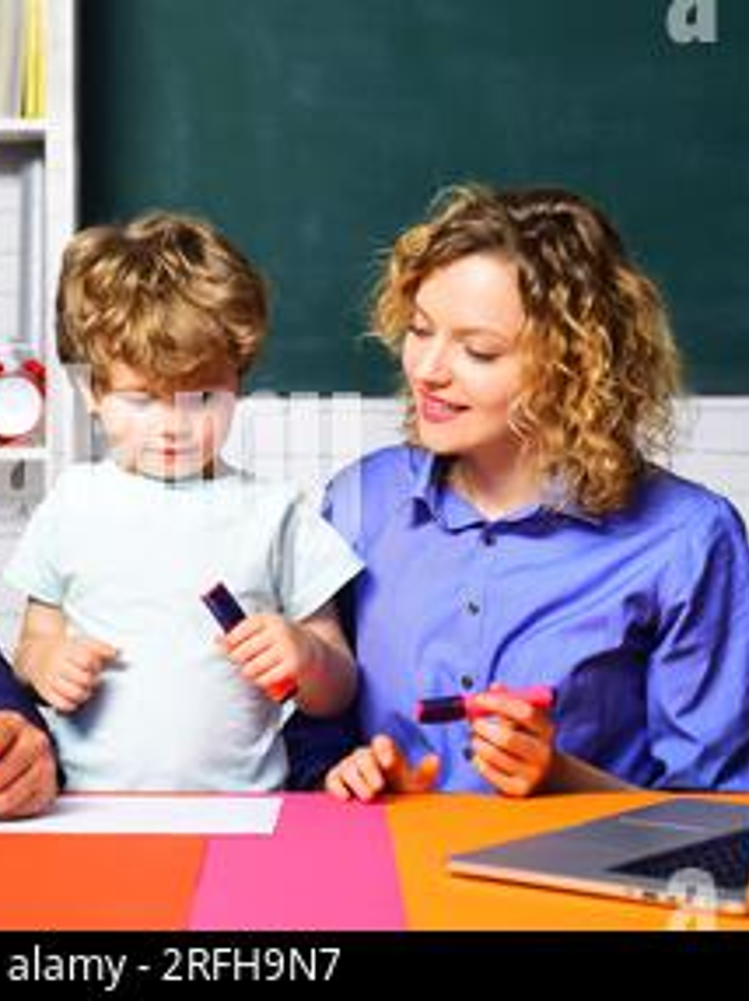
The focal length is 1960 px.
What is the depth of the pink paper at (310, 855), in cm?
133.7
